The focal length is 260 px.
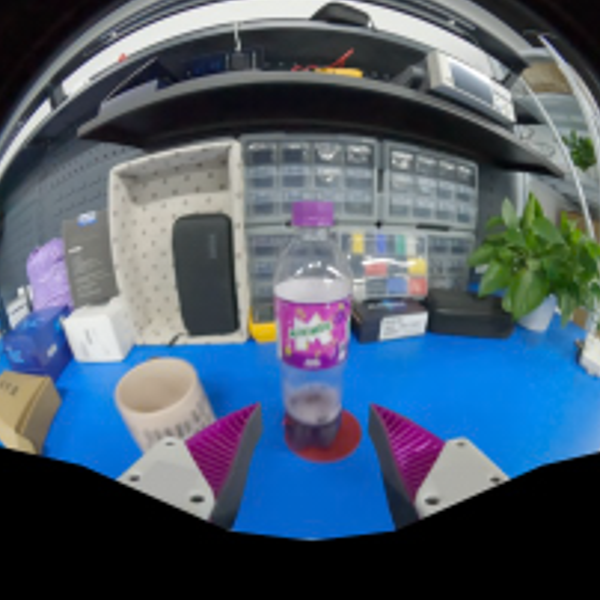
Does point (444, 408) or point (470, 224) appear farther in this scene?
point (470, 224)

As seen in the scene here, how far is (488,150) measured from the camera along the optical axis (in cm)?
46.0

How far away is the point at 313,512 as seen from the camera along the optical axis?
17.4 cm

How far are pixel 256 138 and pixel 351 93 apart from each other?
195mm

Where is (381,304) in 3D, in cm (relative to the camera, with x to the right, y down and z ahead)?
(15.6, 0.8, 48.2)

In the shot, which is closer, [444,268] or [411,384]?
[411,384]

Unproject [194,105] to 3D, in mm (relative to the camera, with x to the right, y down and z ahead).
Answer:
(-189, -340, 325)

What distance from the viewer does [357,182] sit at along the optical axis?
47.5 cm

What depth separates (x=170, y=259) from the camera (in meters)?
0.467

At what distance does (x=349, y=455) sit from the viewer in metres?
0.235

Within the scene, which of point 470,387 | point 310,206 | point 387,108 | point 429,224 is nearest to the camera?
point 310,206

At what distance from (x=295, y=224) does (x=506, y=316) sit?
48.2 centimetres

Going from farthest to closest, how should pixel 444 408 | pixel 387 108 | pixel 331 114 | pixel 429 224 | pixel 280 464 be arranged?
pixel 429 224
pixel 331 114
pixel 387 108
pixel 444 408
pixel 280 464

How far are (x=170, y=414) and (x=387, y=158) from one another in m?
0.554

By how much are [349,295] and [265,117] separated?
0.533 meters

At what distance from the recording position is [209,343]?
0.458 metres

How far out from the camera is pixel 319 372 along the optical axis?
0.187 meters

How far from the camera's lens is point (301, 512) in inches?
6.86

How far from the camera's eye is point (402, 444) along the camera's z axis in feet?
0.323

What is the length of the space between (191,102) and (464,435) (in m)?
0.628

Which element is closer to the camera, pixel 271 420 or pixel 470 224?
pixel 271 420

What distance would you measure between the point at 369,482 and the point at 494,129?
1.989 ft

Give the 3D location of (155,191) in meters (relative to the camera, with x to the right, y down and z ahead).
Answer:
(-0.281, -0.210, 0.414)
